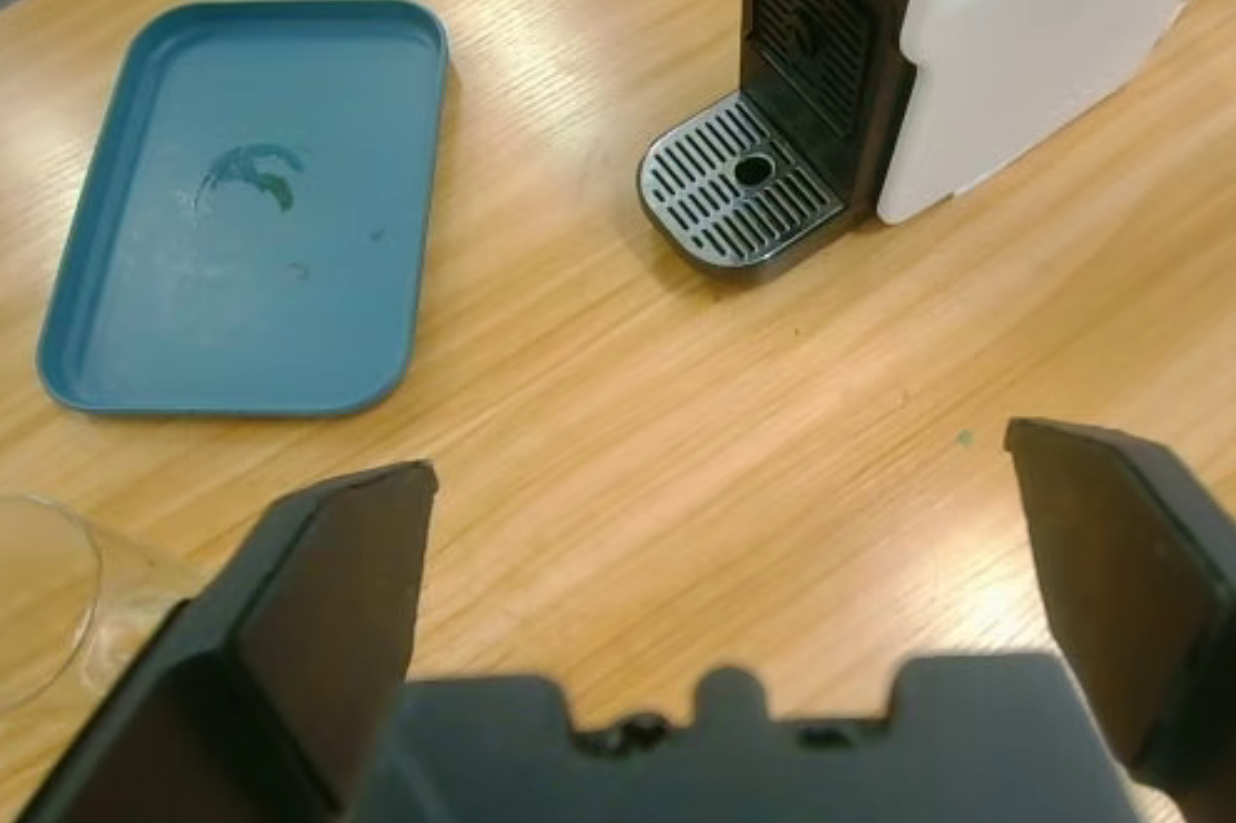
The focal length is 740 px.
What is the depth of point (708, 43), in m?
0.399
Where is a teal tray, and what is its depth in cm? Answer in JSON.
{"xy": [250, 208], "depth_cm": 36.6}
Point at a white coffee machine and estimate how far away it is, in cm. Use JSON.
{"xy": [1020, 8], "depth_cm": 27.1}
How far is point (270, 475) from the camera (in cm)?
33.1
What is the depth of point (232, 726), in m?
0.075
